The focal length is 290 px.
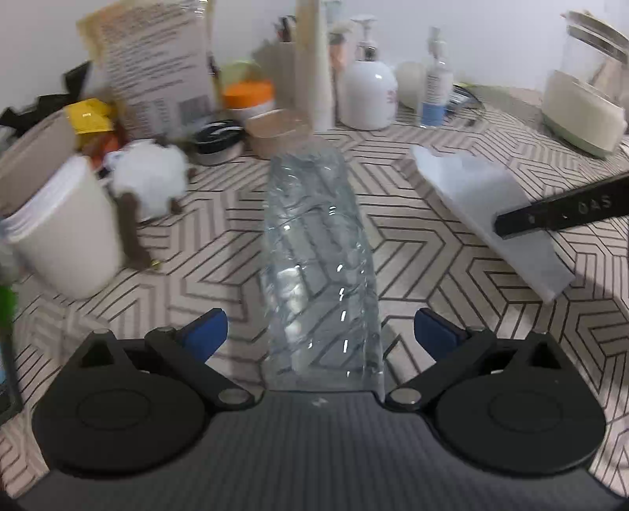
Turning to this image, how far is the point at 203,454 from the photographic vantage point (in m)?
0.044

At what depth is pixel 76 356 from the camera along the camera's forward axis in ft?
0.221

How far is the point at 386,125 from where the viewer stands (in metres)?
0.317

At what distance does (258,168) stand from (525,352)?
10.47 inches

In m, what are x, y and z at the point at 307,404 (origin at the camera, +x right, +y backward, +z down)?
(-0.002, -0.062, 0.036)

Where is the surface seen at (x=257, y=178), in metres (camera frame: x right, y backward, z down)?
(-0.057, -0.268, -0.065)

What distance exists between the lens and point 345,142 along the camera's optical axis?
0.976 feet

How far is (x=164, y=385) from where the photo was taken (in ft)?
0.204

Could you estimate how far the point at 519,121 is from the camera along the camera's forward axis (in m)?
0.356

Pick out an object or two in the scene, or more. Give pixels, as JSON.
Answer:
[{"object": "bottle", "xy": [319, 267]}]

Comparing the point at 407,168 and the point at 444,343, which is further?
the point at 407,168

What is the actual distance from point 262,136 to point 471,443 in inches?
11.41

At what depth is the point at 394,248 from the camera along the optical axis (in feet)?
0.663

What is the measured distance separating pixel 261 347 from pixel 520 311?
168 millimetres

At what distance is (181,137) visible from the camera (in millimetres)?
290

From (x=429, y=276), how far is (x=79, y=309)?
0.272m

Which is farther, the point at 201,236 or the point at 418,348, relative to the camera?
the point at 201,236

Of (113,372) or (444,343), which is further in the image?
(444,343)
